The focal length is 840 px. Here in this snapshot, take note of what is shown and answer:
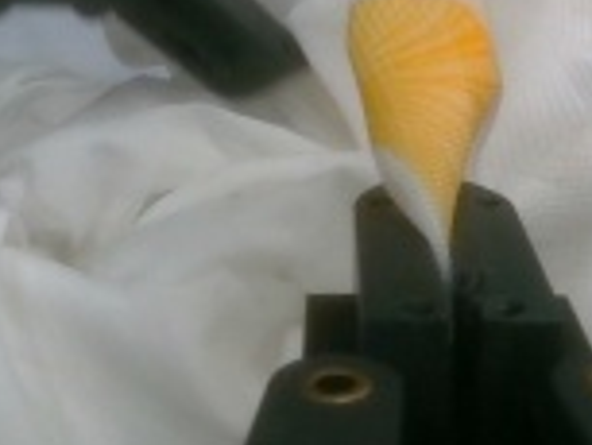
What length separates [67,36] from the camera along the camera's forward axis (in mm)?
321

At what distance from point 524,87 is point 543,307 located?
8.0cm

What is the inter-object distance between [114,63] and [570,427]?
0.278 meters

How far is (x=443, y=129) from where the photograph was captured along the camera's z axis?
0.115 metres

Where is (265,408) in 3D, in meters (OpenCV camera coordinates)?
(-0.002, 0.015, 0.068)

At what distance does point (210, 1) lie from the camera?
0.549ft

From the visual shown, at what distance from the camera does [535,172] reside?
0.145m

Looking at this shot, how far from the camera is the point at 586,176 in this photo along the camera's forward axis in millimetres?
145

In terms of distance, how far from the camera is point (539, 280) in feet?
0.272

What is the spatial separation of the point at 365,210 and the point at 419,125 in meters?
0.017

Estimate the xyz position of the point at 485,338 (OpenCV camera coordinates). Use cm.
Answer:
(1.8, 1.1, 7.7)

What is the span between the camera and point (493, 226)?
0.095 m

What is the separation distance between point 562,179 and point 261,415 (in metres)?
0.095

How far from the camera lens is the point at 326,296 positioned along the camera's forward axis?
9.1cm

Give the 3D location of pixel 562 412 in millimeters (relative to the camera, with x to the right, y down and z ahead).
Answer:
(22, 15, 67)

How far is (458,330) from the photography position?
0.272 ft
